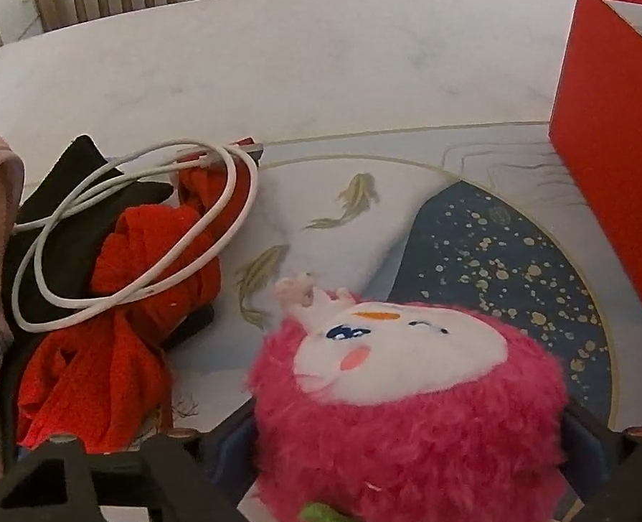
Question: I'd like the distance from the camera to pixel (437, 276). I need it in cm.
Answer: 24.2 centimeters

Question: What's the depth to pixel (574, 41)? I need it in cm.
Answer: 25.4 centimeters

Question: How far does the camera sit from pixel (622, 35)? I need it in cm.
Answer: 20.0 centimeters

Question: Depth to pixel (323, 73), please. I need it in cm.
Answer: 38.3 centimeters

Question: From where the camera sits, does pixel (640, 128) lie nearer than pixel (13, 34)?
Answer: Yes

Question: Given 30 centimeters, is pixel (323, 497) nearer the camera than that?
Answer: Yes

